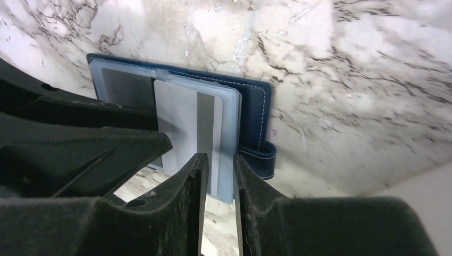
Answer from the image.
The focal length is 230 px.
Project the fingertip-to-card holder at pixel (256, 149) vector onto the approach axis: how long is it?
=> About 9 millimeters.
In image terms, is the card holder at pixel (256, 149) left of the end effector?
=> No.
